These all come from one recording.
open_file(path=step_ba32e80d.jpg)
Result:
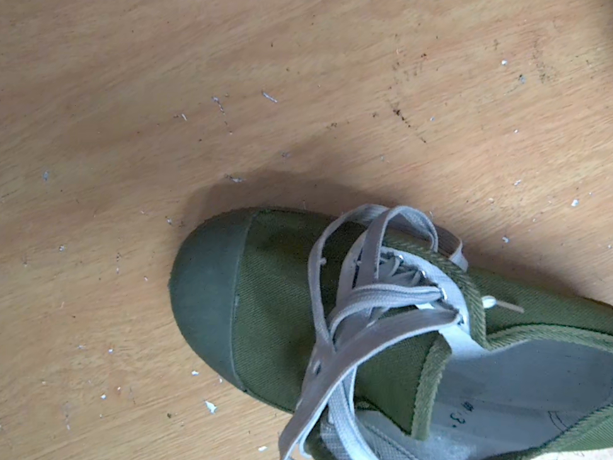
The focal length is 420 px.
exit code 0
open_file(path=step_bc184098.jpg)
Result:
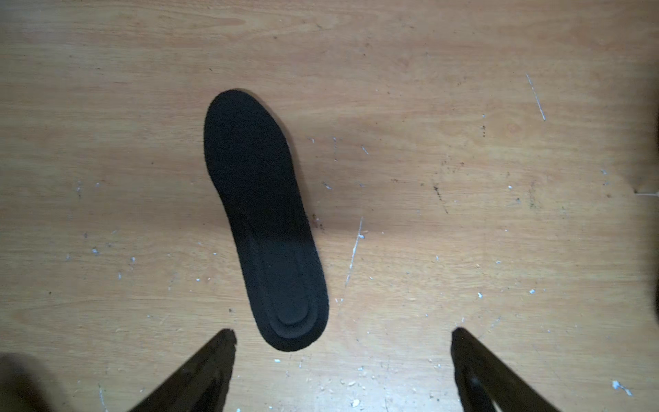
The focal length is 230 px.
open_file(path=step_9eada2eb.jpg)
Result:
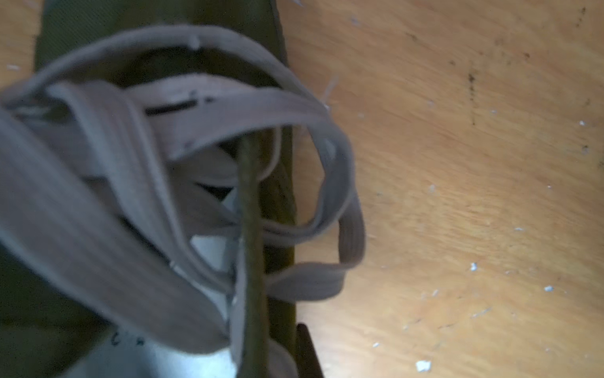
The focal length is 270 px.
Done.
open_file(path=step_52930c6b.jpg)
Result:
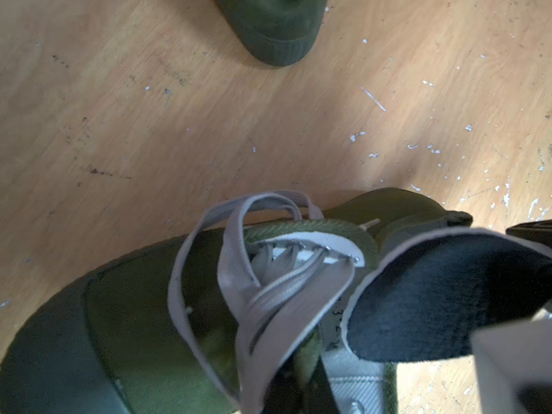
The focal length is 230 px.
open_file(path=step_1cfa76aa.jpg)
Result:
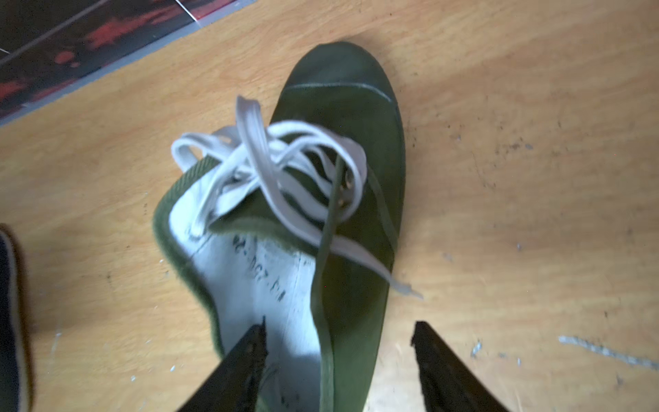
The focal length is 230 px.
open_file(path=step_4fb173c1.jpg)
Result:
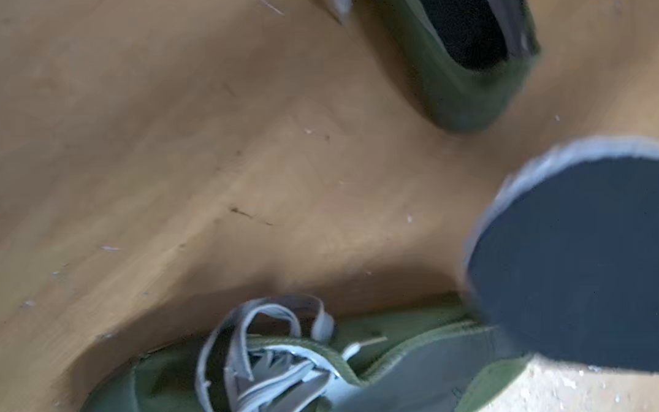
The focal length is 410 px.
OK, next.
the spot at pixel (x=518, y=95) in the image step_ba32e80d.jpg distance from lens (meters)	0.241
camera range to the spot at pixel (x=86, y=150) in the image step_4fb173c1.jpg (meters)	0.290
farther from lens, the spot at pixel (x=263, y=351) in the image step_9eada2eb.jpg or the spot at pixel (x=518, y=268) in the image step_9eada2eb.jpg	spot at pixel (x=518, y=268) in the image step_9eada2eb.jpg
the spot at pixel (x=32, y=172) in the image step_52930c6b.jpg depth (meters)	0.176
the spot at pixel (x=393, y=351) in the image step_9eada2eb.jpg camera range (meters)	0.147
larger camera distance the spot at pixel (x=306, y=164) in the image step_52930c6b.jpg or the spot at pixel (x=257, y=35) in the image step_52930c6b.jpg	spot at pixel (x=306, y=164) in the image step_52930c6b.jpg
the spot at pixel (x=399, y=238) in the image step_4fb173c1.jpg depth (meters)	0.291
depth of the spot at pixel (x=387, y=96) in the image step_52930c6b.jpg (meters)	0.220
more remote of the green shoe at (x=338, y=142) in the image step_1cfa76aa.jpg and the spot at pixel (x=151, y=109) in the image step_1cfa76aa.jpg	spot at pixel (x=151, y=109) in the image step_1cfa76aa.jpg
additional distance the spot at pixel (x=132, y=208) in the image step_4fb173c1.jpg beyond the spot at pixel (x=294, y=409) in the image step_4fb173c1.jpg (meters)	0.098
